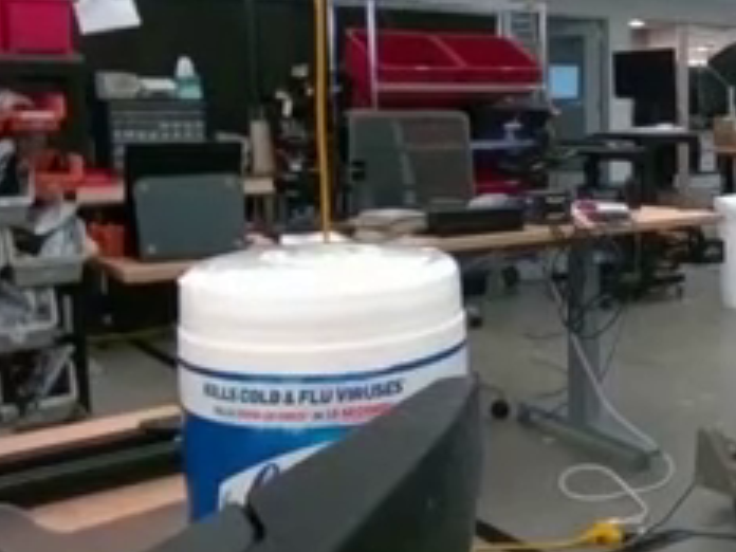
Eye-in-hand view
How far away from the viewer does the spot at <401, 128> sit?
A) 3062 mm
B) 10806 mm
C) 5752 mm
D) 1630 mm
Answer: A) 3062 mm
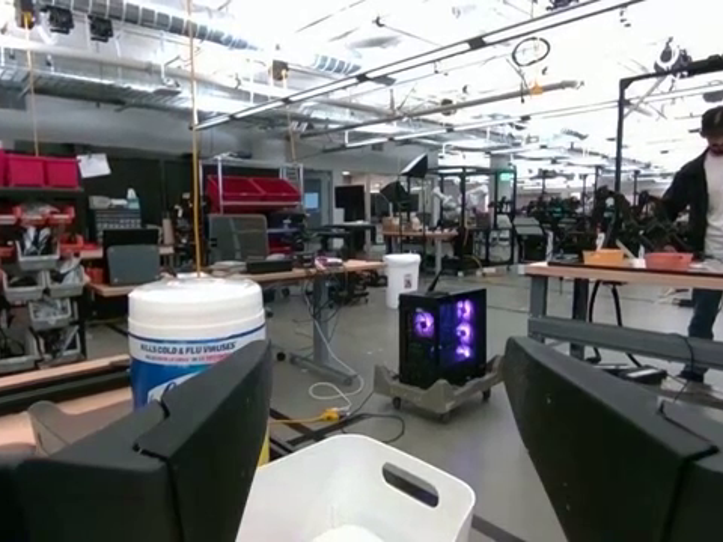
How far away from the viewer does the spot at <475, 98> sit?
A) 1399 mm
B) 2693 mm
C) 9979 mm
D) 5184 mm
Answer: D) 5184 mm
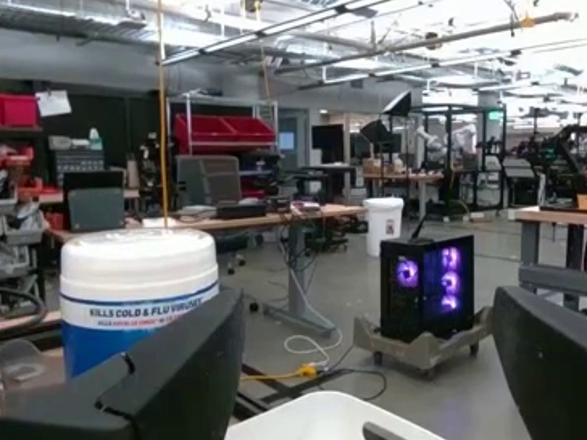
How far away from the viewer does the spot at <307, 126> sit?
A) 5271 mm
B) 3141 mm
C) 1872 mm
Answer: A) 5271 mm
